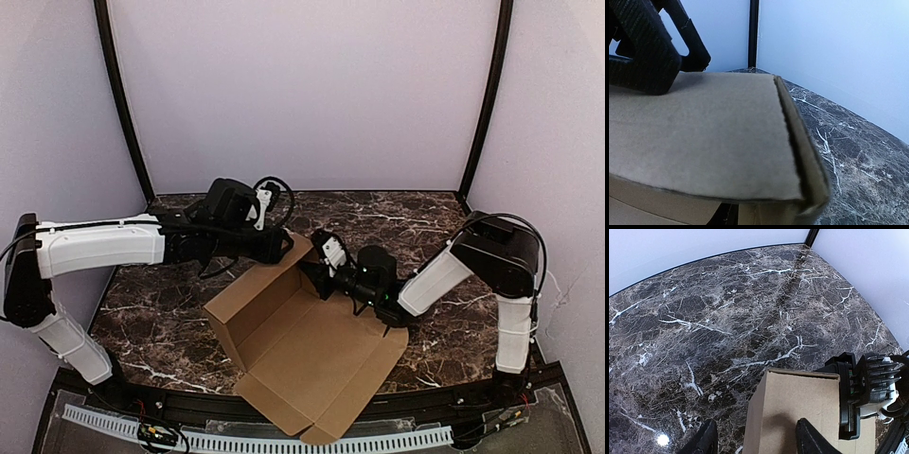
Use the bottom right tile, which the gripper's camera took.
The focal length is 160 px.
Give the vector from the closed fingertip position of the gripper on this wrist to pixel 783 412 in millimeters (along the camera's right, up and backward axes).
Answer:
(17, 7, -8)

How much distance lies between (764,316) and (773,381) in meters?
0.269

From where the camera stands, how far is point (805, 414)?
0.104 metres

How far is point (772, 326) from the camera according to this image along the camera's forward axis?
0.354 metres

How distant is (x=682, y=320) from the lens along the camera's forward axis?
0.322 meters

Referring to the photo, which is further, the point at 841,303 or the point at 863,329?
the point at 841,303

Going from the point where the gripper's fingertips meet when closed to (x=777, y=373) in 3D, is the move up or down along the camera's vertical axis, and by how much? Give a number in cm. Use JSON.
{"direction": "up", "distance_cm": 3.1}

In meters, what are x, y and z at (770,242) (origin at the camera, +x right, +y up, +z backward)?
(0.062, 0.392, -0.551)

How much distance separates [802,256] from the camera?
0.544 m

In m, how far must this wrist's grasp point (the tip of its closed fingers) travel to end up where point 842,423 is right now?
0.098

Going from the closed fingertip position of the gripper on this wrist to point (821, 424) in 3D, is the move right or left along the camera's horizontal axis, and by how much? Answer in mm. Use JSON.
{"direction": "right", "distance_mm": 47}

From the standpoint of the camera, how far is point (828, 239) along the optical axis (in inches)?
22.69

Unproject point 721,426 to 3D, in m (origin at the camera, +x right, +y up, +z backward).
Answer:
(-0.056, -0.142, -0.241)

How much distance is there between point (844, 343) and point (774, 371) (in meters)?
0.339

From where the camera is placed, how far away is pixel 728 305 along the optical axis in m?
0.361

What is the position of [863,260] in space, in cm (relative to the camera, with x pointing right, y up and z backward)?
(43.4, 32.7, -48.1)

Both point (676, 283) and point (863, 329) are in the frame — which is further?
point (863, 329)

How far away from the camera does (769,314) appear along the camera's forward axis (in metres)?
0.369

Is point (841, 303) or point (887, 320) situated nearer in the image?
point (841, 303)

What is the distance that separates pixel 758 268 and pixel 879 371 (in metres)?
0.444

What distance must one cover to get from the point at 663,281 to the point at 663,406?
31.8 cm

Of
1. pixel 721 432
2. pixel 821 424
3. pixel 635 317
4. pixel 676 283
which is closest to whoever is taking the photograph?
pixel 821 424

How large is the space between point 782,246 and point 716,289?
0.359 metres

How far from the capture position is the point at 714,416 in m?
0.248

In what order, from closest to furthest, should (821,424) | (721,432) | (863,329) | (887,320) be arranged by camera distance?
(821,424) < (721,432) < (863,329) < (887,320)

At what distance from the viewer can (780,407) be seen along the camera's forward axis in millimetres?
102

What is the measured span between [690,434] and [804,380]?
8.66 inches
